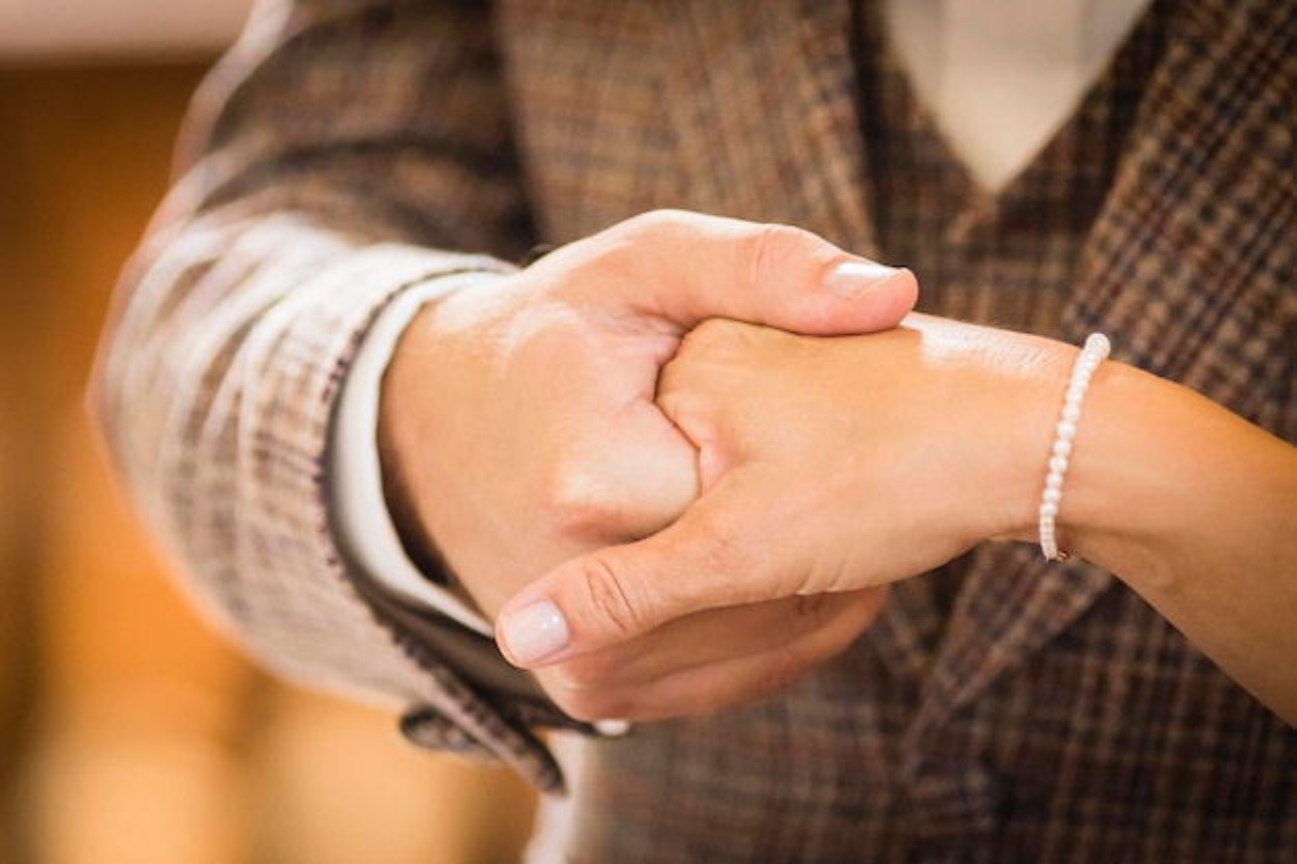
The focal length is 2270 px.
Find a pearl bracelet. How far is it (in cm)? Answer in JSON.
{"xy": [1065, 440], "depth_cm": 56.2}
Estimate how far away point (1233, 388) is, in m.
0.646
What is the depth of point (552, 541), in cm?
61.0
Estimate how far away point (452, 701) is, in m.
0.693
